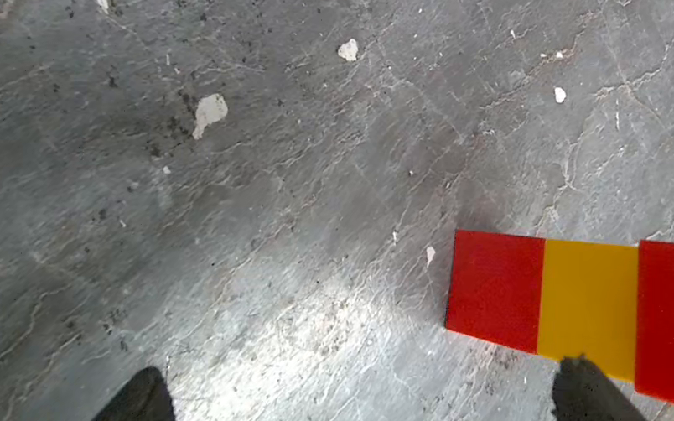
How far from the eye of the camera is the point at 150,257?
0.486 feet

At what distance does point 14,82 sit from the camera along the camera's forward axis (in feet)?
0.425

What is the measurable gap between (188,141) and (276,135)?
26 millimetres

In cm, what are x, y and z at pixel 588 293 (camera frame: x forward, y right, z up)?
(15.8, 6.9, -2.0)

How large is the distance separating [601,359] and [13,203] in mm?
147

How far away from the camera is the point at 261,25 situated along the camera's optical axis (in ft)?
0.527

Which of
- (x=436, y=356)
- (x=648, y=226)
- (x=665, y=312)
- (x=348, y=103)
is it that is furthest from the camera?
(x=648, y=226)

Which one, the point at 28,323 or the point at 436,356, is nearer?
the point at 28,323

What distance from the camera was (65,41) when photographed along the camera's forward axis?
0.134 metres

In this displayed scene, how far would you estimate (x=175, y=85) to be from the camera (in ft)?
0.488

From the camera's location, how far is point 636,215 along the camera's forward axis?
0.880 ft

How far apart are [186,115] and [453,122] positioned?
98 mm

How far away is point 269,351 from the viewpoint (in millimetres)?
167

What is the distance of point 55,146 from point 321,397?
0.321 ft

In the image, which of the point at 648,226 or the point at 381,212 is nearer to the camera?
the point at 381,212

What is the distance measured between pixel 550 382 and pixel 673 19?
20.0 cm

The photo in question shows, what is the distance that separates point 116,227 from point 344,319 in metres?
0.072

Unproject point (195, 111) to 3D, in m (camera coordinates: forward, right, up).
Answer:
(0.152, -0.038, 0.026)

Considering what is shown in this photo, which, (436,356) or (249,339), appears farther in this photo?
(436,356)

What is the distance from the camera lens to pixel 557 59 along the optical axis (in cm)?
23.5

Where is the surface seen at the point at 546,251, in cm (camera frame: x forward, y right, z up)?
(17.2, 6.4, -1.0)

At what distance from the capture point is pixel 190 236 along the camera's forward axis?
153mm

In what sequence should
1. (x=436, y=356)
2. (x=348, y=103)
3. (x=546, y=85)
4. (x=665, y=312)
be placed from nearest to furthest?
1. (x=665, y=312)
2. (x=348, y=103)
3. (x=436, y=356)
4. (x=546, y=85)
